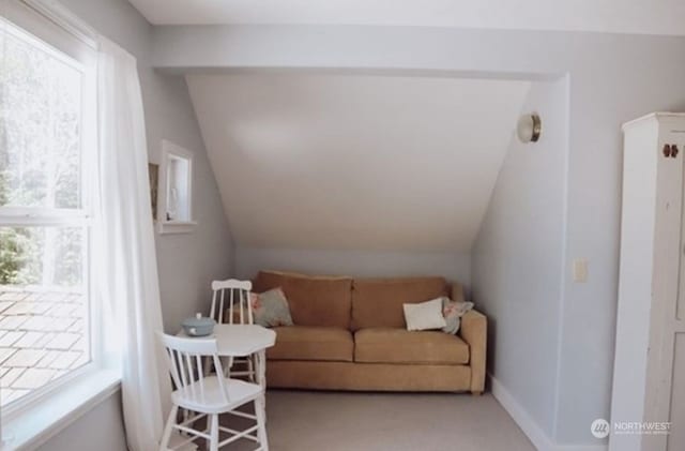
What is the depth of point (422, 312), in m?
3.588
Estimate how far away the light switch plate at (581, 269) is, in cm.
231.6
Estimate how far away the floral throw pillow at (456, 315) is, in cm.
353.9
